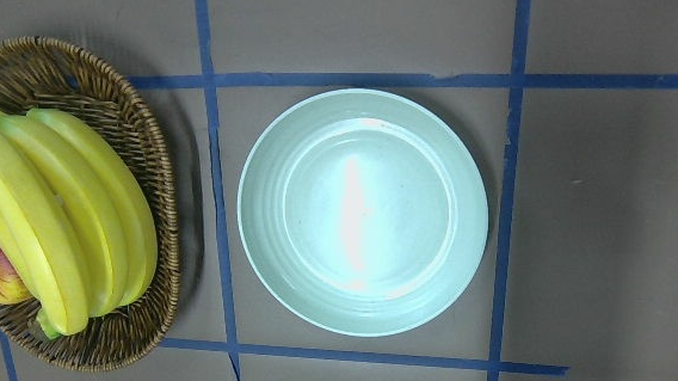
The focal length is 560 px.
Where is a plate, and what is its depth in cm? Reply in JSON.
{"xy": [363, 202], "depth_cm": 44.6}
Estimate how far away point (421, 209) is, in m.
0.440
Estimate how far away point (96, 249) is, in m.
0.408
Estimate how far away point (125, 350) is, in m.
0.494
